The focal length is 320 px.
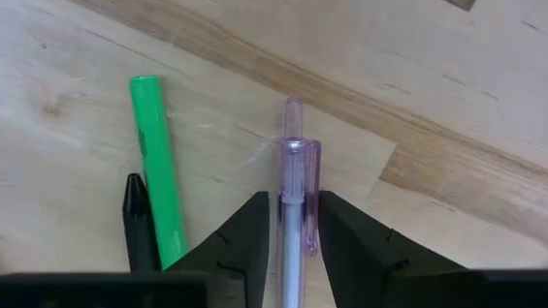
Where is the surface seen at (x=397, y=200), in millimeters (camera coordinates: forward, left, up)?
(109, -42, -16)

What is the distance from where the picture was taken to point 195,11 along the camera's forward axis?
93 millimetres

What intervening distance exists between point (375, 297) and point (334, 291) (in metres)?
0.027

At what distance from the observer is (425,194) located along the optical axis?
0.357 ft

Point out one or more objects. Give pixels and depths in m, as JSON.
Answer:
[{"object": "green marker", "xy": [159, 166], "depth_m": 0.101}, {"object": "dark pen", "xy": [135, 227], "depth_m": 0.104}]

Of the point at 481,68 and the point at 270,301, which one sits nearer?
the point at 481,68

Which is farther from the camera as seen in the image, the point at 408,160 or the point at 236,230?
the point at 408,160

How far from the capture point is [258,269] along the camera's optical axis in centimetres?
7.3

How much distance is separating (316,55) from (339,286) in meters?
0.067

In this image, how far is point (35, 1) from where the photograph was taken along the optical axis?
9.2cm

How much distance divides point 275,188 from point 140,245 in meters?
0.050

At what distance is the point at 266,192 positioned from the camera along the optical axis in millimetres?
105

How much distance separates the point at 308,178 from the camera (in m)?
0.106

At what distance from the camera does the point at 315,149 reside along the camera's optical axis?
0.341 feet

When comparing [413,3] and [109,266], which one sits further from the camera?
[109,266]

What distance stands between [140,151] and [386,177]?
3.20 inches

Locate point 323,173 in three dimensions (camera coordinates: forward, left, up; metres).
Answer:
(0.107, -0.017, -0.007)

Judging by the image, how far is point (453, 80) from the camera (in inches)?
3.88
